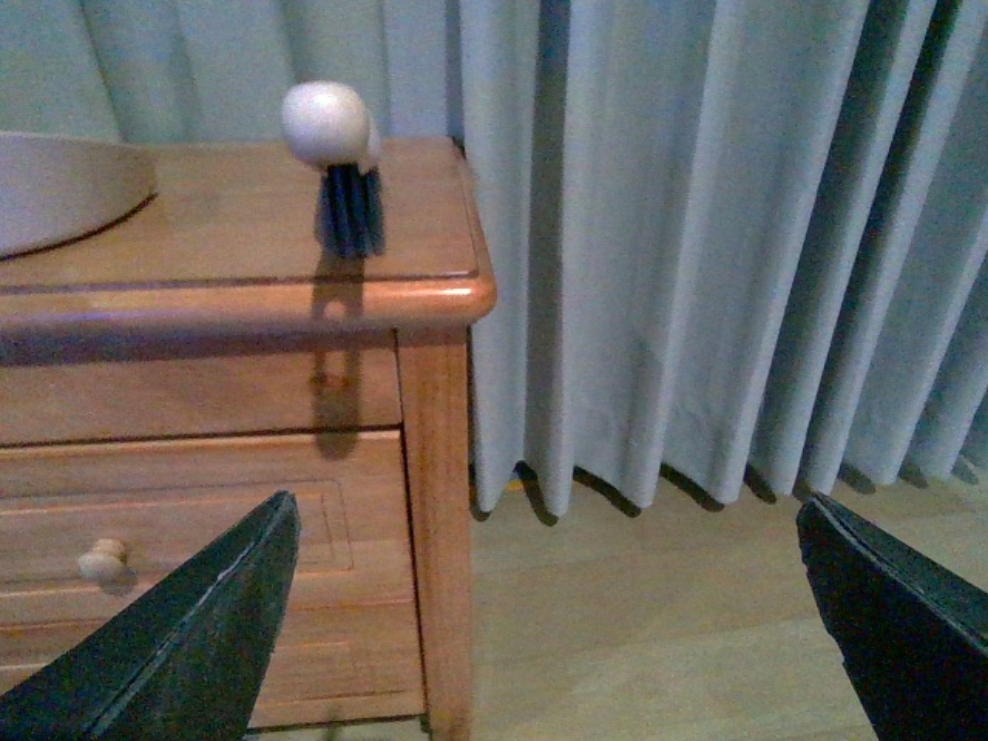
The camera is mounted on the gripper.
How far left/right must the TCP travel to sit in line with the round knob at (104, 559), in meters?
Estimate: 0.258 meters to the left.
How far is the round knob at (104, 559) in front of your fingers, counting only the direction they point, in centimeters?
Still 20.3 centimeters.
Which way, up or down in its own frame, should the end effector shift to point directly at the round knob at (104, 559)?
Move down.
